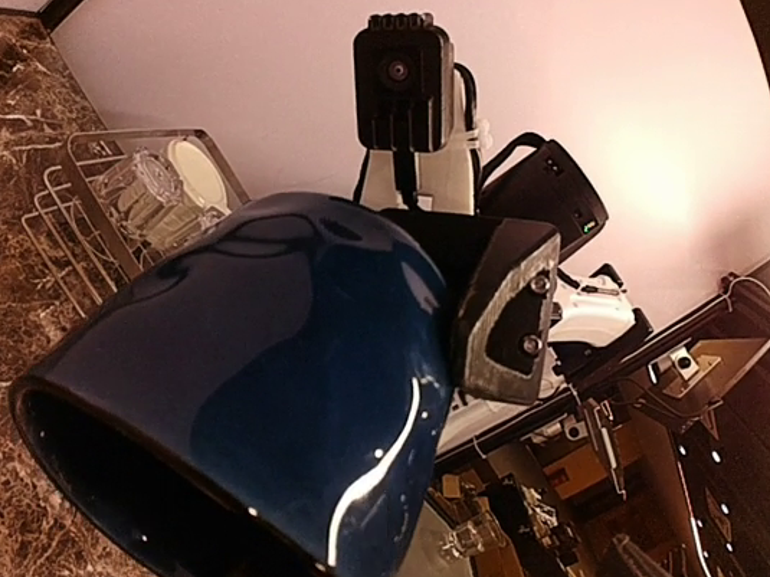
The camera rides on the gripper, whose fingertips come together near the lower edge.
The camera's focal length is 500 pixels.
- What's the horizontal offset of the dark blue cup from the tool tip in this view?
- Left 2.9 cm.
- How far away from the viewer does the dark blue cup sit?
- About 7.1 cm.
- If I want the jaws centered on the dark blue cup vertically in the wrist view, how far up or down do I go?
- Up 4.4 cm.
